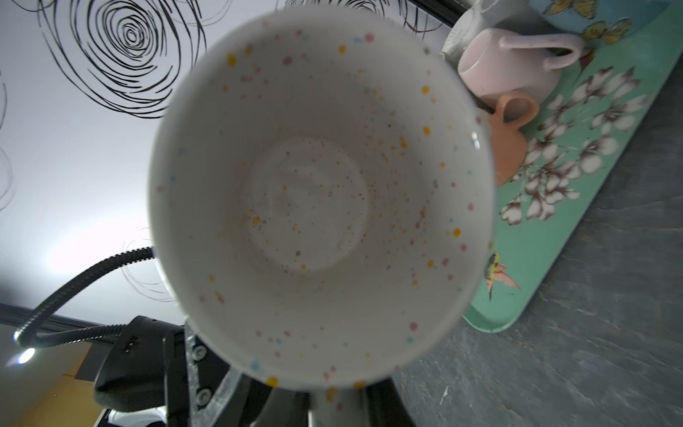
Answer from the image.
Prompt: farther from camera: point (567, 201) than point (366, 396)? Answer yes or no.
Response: Yes

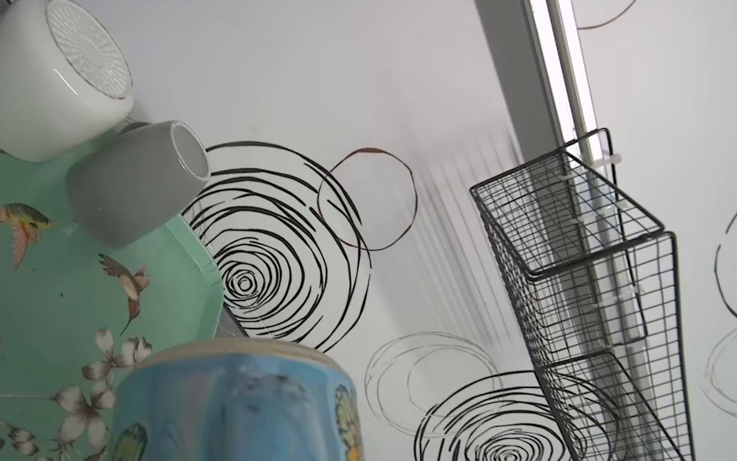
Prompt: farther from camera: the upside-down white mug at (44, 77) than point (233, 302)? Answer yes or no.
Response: No

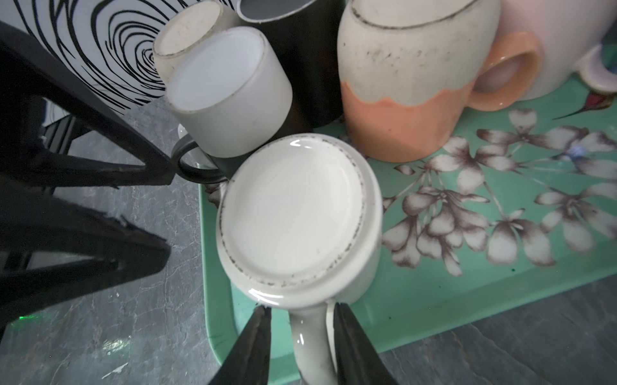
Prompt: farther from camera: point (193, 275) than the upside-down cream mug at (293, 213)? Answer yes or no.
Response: Yes

